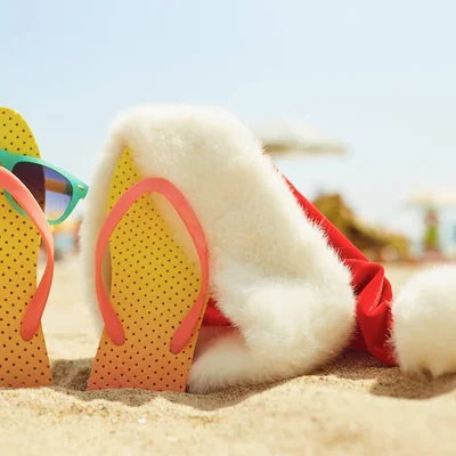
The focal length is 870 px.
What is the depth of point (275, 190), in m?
0.681
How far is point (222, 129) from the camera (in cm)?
68.5
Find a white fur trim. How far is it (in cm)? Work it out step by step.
Pixel: (241, 244)
Edges: (145, 107), (316, 365)
Apparent size = √((316 - 145)² + (365 - 107)²) = 310 px
Actual size ≈ 24.1 cm
Depth = focal length · actual size / apparent size = 870 · 24.1 / 310 = 67.6 cm
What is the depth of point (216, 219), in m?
0.683
